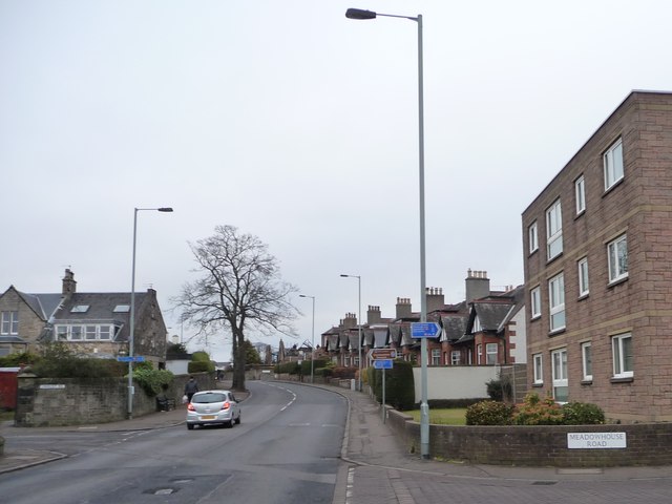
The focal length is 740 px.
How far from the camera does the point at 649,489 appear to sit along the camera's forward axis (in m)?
11.3

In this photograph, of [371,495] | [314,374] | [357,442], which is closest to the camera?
[371,495]

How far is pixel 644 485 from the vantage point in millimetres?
11805

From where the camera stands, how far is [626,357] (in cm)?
1920

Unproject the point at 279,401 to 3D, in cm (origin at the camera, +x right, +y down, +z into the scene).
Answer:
(-367, 977, 4844)

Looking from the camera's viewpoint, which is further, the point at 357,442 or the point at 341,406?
the point at 341,406

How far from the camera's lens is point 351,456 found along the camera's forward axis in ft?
59.5

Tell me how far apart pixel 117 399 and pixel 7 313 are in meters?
29.3

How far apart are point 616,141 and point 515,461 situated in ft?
31.2

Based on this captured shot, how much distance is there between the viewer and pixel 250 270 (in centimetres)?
6066

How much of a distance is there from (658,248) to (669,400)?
3579 millimetres

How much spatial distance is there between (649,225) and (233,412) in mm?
17728

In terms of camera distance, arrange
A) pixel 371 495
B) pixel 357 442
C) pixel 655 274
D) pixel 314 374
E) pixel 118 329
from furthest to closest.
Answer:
pixel 314 374 > pixel 118 329 > pixel 357 442 > pixel 655 274 > pixel 371 495

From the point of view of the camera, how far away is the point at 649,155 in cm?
1803

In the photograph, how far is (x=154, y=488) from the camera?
12.8 metres

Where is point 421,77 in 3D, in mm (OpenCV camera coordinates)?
(1949, -3982, 16906)

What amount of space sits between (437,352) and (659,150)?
4046 cm

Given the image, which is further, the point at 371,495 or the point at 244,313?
the point at 244,313

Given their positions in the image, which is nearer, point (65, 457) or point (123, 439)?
point (65, 457)

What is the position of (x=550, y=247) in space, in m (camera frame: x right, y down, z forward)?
(7.56, -0.17, 26.12)

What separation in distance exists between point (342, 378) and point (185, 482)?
57721mm

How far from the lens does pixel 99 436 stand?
85.9 feet

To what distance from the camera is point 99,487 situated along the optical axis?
13.0 metres
